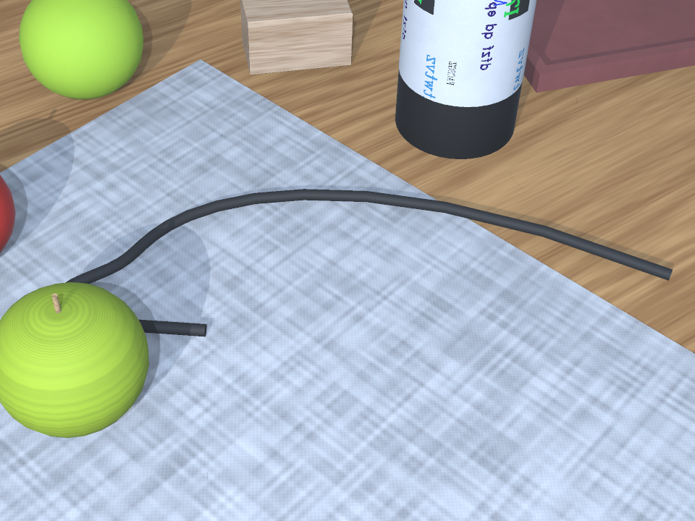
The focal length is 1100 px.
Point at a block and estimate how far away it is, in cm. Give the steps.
Location: (296, 34)
Opposite edges: (242, 37), (351, 37)
Size in pixels = 351 - 242 = 109 px
Physical size ~ 7.2 cm
Depth = focal length * physical size / size in pixels = 1100 * 7.2 / 109 = 72.7 cm
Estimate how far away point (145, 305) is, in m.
0.580
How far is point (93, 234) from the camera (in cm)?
61.6
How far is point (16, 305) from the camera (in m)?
0.497
